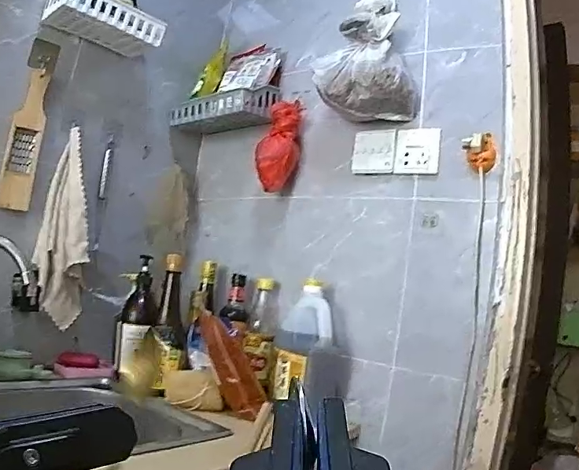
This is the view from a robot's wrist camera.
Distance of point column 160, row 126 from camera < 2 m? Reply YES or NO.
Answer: YES
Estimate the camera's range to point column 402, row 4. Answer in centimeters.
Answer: 91.3 cm
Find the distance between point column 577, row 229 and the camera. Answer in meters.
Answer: 1.750 m
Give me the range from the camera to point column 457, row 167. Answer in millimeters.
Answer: 796 mm
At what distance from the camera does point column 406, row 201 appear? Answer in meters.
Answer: 0.843 m
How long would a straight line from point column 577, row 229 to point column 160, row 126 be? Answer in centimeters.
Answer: 164.1 cm
